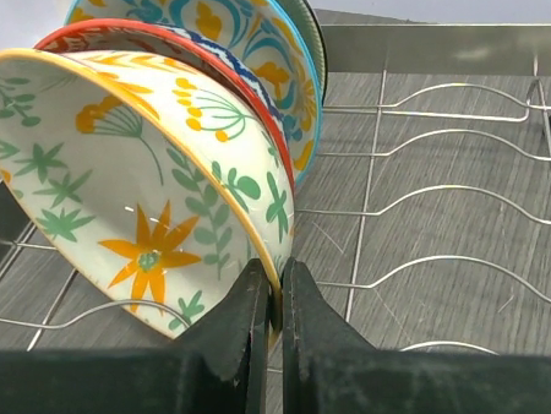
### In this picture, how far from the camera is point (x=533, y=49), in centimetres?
25.5 centimetres.

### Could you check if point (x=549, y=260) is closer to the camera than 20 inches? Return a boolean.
True

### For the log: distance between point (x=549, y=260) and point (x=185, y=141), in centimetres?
20.8 centimetres.

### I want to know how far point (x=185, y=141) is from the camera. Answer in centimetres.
10.7 centimetres.

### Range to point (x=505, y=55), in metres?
0.261 metres.

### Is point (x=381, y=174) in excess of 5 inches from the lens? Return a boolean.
True

